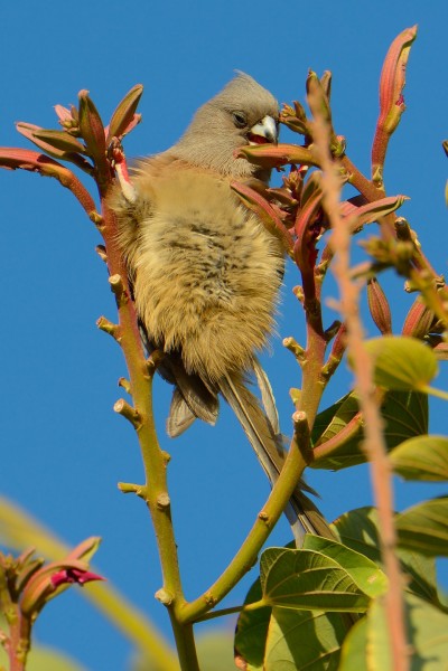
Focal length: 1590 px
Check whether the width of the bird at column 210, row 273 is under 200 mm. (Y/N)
Y.

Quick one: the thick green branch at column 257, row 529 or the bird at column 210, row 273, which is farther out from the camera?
The bird, by depth.

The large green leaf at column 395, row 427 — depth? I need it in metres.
The camera is 0.886 m from the large green leaf at column 395, row 427.

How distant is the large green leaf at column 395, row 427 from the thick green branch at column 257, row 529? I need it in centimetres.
Around 11.0 cm.

